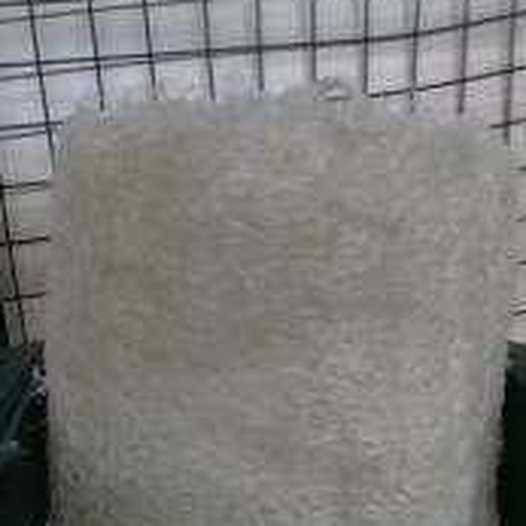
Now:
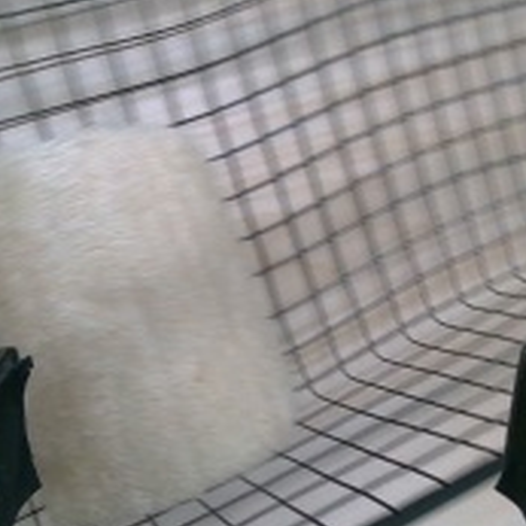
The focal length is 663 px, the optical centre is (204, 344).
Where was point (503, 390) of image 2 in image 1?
out of view
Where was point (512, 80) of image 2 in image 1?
out of view
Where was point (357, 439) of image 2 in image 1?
hidden
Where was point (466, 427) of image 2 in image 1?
out of view
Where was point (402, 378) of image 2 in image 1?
out of view
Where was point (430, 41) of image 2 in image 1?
out of view
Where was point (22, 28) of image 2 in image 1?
out of view
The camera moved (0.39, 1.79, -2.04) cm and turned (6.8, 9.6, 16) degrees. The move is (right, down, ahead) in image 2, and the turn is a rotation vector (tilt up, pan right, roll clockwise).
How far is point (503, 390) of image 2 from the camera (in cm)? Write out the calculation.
In image 1: out of view, so can't triangulate
Estimated depth ≈ 24.4 cm
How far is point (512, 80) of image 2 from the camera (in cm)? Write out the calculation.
In image 1: out of view, so can't triangulate
Estimated depth ≈ 23.2 cm
